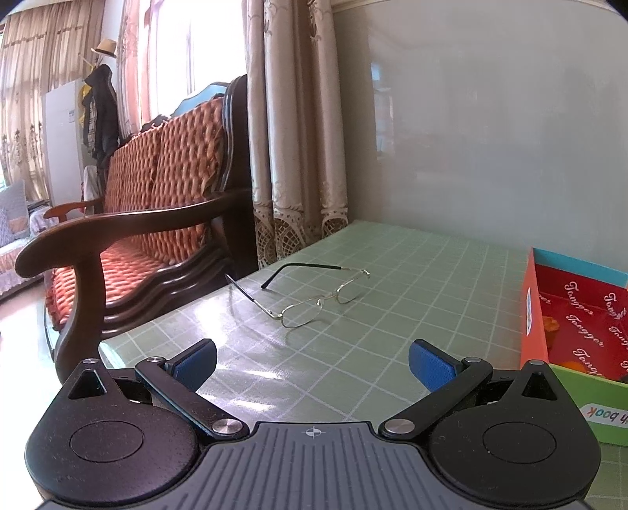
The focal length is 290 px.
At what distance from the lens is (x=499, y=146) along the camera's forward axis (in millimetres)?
427

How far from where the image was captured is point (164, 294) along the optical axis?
0.629 metres

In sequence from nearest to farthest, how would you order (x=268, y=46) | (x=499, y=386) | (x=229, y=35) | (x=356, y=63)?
1. (x=499, y=386)
2. (x=268, y=46)
3. (x=356, y=63)
4. (x=229, y=35)

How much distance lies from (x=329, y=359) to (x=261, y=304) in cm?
11.8

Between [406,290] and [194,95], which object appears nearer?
[406,290]

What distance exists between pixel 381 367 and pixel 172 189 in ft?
2.886

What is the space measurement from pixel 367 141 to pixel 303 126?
0.145 meters

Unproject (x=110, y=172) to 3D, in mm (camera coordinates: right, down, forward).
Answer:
(-1339, -653, 1516)

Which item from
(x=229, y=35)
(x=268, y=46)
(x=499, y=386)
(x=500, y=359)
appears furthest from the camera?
(x=229, y=35)

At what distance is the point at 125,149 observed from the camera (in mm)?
1254

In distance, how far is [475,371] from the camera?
83 mm

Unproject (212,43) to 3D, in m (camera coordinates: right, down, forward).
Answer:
(-0.426, -0.957, 0.902)

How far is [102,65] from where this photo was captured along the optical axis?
128.1 centimetres

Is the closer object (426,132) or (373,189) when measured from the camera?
(426,132)

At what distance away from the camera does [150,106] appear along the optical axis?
136.1 centimetres

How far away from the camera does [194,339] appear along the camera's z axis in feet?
0.880

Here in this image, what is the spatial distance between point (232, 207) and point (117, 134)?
157.5 centimetres

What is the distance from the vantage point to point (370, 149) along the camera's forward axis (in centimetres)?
60.1

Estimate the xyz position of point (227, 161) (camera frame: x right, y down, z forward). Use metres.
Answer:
(-0.223, -0.283, 0.698)

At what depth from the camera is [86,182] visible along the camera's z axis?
5.276 feet

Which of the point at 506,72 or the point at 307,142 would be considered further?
the point at 307,142

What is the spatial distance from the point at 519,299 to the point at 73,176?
9.531ft

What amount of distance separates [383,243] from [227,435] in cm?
46.1
